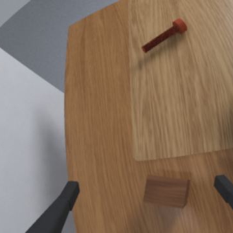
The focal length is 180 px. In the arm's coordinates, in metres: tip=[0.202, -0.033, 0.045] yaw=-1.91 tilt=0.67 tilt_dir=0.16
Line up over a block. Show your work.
Block: pixel (166, 191)
Where the gripper would land, going straight down: (171, 185)
Offset right in the picture: about -0.005 m
Offset up in the picture: about -0.007 m
Picture right, in the arm's axes = (cos(yaw), sin(yaw)) = (cos(-1.91), sin(-1.91)) = (-0.333, -0.943)
Picture up, in the arm's axes = (-sin(yaw), cos(yaw)) = (0.943, -0.333)
Move = offset right * picture right + offset up * picture up = -0.005 * (-0.333, -0.943) + (-0.007) * (0.943, -0.333) = (-0.005, 0.007) m
New position = tip + move = (0.202, -0.033) + (-0.005, 0.007) = (0.197, -0.026) m
Length of the move = sqrt((-0.005)^2 + 0.007^2) = 0.009 m
Already lined up (within 0.02 m)? 0.009 < 0.02, so yes
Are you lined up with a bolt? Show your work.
Bolt: pixel (176, 28)
Where the gripper would land, going straight down: (171, 185)
Offset right in the picture: about 0.036 m
Offset up in the picture: about 0.280 m
Picture right, in the arm's axes = (cos(yaw), sin(yaw)) = (cos(-1.91), sin(-1.91)) = (-0.333, -0.943)
Picture up, in the arm's axes = (-sin(yaw), cos(yaw)) = (0.943, -0.333)
Move = offset right * picture right + offset up * picture up = 0.036 * (-0.333, -0.943) + 0.280 * (0.943, -0.333) = (0.252, -0.127) m
New position = tip + move = (0.202, -0.033) + (0.252, -0.127) = (0.454, -0.160) m
Length of the move = sqrt(0.252^2 + (-0.127)^2) = 0.282 m
Lined up (within 0.02 m)? 0.282 >= 0.02, so no
